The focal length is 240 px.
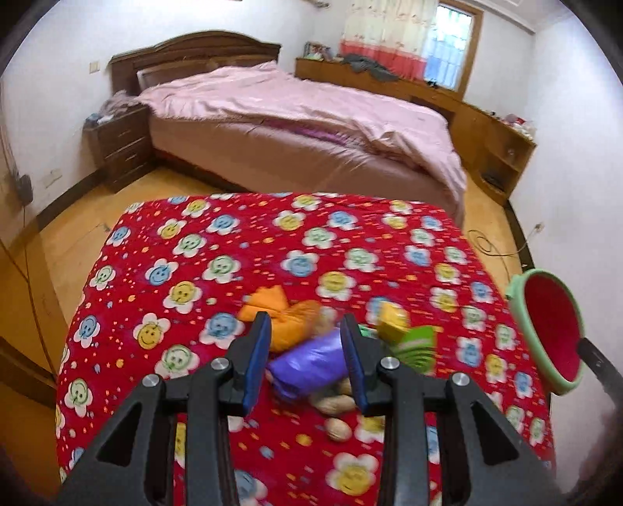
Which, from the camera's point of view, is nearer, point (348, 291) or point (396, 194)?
point (348, 291)

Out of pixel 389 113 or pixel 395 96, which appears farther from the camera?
pixel 395 96

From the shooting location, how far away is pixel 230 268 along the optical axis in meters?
0.251

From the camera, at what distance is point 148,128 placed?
1.193 m

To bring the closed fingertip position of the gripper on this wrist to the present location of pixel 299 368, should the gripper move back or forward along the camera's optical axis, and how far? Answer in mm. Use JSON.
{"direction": "forward", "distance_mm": 26}

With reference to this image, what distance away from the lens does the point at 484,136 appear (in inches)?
75.95

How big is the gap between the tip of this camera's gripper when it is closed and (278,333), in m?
0.061

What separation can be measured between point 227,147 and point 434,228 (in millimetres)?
1022

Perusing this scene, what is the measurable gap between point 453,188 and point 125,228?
908mm

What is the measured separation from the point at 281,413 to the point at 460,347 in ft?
0.638

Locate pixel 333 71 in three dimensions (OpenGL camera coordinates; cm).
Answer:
(32.7, 251.9, -251.7)

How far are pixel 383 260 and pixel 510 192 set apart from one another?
100.94 inches

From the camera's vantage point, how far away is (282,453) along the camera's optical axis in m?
0.135

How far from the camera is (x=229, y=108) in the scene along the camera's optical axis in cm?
98.9

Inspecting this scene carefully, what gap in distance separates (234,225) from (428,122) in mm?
1551

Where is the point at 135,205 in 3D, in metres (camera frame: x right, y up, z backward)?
(-0.282, 0.084, -0.308)

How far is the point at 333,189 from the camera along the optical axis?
0.907 m

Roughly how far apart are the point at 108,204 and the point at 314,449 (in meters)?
1.713

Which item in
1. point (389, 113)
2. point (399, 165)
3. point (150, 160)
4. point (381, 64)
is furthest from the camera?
point (381, 64)

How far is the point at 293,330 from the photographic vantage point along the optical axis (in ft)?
0.599

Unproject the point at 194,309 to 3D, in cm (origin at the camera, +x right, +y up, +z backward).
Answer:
(-11.1, -5.1, -21.1)

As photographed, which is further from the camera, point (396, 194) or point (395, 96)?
point (395, 96)

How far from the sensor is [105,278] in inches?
8.34

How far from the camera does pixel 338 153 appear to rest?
0.838m

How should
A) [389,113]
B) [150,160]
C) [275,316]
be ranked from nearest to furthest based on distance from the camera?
[275,316] < [389,113] < [150,160]

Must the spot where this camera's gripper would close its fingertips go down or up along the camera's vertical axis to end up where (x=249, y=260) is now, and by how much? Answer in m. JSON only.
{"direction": "up", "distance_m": 0.031}

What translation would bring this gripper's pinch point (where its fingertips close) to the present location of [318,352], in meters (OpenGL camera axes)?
(0.007, -0.036, -0.036)
